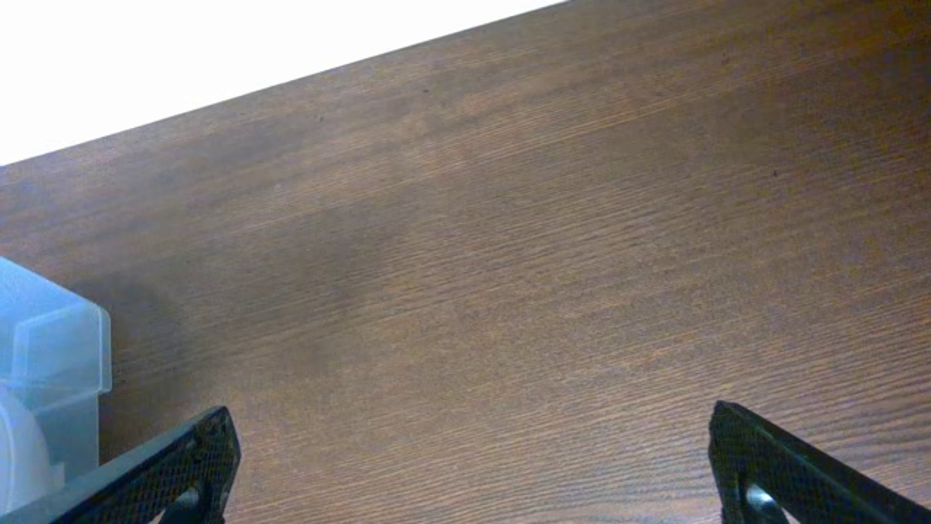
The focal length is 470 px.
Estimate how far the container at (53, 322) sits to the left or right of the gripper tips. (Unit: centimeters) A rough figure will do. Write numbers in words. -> left thirty-two centimetres
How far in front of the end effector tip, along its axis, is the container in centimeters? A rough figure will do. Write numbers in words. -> twenty-three centimetres
